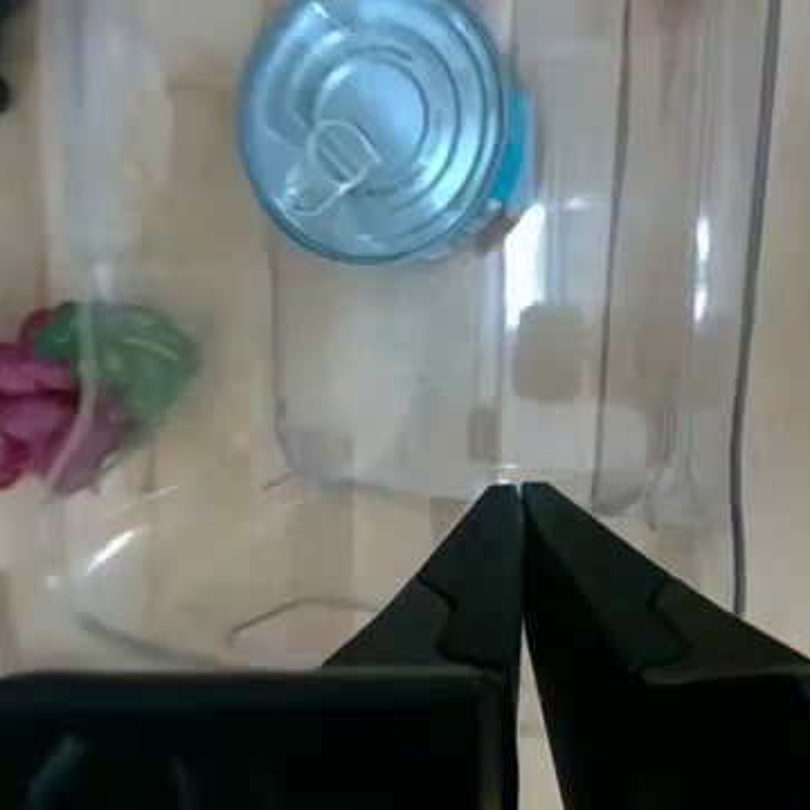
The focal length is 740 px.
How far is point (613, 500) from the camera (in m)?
0.25
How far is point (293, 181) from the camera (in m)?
0.22
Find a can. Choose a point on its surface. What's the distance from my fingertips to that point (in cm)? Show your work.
Where the fingertips would meet: at (533, 524), depth: about 10.9 cm
Can: at (383, 115), depth: about 21.6 cm
Ahead = object depth - fingertip depth = 21.6 - 10.9 = 10.7 cm
Right of the fingertips: about -3.4 cm
Down from the fingertips: about -10.2 cm
Straight-line distance = sqrt(ahead^2 + right^2 + down^2) = sqrt(10.7^2 + (-3.4)^2 + (-10.2)^2) = 15.2 cm
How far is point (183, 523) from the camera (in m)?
0.30
